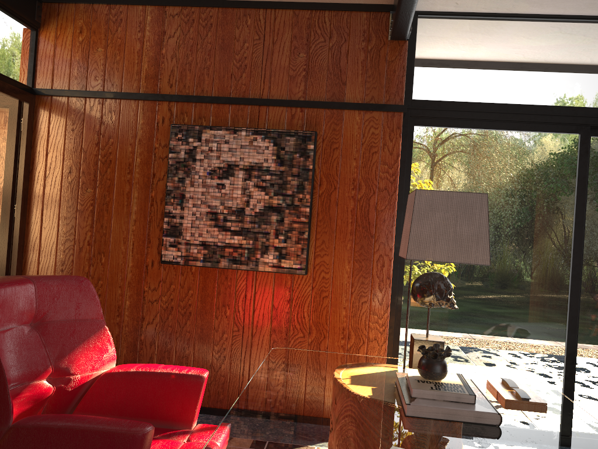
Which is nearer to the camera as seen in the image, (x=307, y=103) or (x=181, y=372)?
(x=181, y=372)

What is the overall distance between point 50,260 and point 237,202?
129 cm

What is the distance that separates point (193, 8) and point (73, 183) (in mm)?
1351

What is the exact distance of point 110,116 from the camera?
10.9 feet

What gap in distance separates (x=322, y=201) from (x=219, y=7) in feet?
4.53

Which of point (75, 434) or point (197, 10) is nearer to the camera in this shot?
point (75, 434)

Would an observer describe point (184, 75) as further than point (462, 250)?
Yes

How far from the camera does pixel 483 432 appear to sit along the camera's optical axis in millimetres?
1485

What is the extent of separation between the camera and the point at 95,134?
10.9 feet

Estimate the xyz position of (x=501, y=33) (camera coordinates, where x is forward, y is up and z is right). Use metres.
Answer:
(3.16, 1.16, 1.24)

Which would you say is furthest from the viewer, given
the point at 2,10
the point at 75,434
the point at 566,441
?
the point at 2,10

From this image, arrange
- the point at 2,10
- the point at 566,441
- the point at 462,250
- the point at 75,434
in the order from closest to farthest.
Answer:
the point at 75,434 < the point at 566,441 < the point at 462,250 < the point at 2,10

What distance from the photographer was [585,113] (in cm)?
309

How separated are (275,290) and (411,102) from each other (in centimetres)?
143

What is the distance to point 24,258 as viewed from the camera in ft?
11.0

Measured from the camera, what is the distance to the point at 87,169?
333 centimetres

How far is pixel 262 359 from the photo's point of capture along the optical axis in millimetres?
3191

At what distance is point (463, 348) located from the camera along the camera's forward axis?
3.15m

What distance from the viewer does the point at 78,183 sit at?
333 centimetres

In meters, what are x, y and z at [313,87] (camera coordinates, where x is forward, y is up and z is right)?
(3.19, 0.84, 0.09)

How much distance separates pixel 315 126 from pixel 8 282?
2012 millimetres

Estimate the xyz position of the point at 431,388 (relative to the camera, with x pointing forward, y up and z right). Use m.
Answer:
(1.64, -0.52, 0.42)

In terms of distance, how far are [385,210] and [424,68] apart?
91cm
